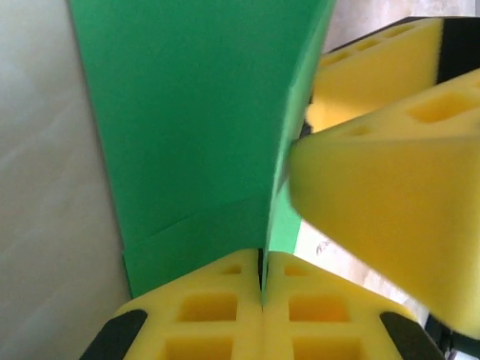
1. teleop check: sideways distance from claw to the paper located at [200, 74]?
Looks like 0.5 in to the left.
